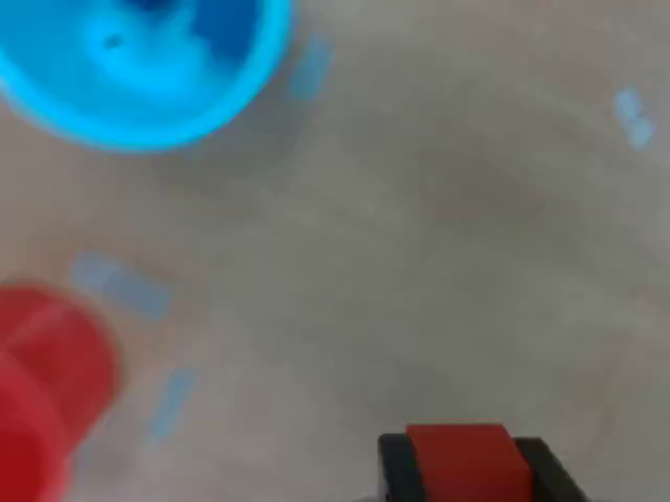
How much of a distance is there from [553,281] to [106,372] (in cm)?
20.4

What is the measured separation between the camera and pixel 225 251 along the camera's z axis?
282 mm

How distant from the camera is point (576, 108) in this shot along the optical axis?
251 mm

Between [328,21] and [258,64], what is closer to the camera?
[258,64]

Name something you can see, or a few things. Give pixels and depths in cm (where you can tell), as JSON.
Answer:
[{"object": "blue cup", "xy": [63, 99], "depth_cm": 20.6}, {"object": "cube", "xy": [461, 464]}]

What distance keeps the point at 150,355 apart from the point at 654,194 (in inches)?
9.08

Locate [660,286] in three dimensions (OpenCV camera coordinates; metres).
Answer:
(0.137, 0.014, 0.271)

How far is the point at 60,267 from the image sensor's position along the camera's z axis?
0.291m

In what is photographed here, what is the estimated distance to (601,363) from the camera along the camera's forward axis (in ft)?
0.933

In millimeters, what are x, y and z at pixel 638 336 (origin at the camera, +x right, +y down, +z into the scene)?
(131, 36, 279)

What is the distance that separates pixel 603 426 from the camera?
29.4 cm

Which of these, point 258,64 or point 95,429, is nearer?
point 258,64

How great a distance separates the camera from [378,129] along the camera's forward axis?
0.260m

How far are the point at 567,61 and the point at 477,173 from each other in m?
0.053

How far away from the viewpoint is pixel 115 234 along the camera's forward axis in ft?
0.932

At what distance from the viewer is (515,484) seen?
0.138m

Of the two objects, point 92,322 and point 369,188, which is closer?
point 369,188

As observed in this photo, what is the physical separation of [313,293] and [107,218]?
9.6 centimetres
